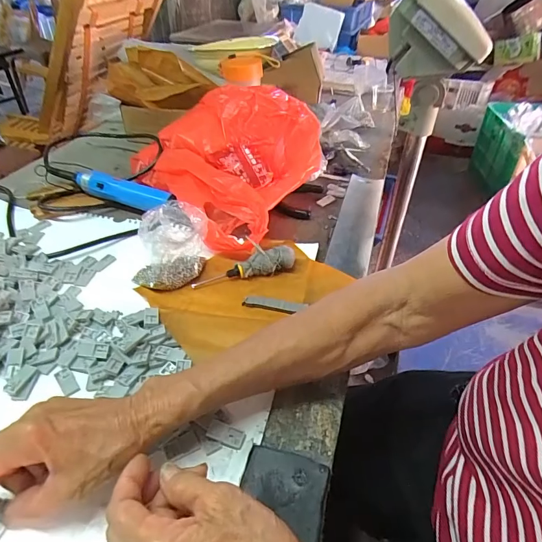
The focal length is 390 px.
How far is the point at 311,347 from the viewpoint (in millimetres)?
293

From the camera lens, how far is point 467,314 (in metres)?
0.287

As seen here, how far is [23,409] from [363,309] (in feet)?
0.976

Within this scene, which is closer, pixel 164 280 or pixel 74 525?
pixel 74 525

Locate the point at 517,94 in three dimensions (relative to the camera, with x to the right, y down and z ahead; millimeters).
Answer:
(1461, -1045, 2327)

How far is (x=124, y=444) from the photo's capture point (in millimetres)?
253

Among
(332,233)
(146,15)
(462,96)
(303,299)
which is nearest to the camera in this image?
(303,299)

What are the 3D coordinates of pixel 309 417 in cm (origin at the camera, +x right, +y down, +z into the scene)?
(3.2, 12.1, 32.5)

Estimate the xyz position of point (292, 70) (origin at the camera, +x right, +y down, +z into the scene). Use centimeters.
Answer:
(4.9, -44.9, 87.7)

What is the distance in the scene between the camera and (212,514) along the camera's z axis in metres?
0.205

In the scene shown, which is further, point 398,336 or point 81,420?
point 398,336

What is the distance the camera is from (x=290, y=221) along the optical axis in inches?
21.73

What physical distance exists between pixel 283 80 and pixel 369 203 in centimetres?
44.6

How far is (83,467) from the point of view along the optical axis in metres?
0.245

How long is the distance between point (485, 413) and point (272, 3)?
177.6 cm

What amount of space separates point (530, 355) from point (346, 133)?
0.613 metres

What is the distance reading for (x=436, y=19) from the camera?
56.2cm

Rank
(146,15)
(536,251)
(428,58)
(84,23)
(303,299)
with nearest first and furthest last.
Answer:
(536,251), (303,299), (428,58), (84,23), (146,15)

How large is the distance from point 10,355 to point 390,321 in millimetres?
340

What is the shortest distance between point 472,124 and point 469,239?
246.2 centimetres

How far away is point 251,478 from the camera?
27.5 cm

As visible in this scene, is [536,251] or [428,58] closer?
[536,251]

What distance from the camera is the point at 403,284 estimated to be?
29.3 cm
